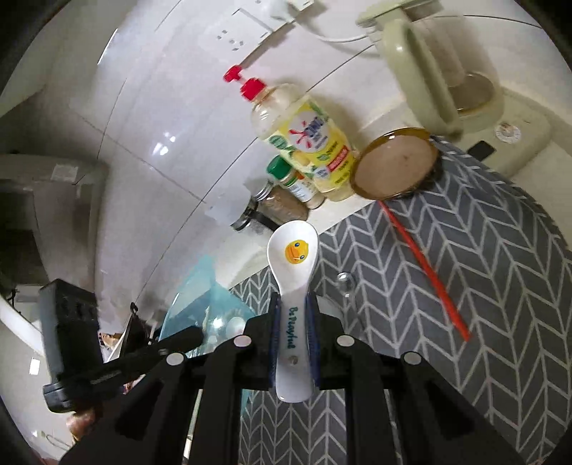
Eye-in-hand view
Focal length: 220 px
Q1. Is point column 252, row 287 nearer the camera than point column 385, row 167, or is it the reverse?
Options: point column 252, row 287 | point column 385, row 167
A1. point column 385, row 167

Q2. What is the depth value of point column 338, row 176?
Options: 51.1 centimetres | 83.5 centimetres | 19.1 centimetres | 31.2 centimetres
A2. 31.2 centimetres

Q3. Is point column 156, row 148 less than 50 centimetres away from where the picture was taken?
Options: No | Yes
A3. Yes

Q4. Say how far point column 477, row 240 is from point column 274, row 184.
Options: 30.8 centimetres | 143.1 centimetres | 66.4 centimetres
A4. 30.8 centimetres

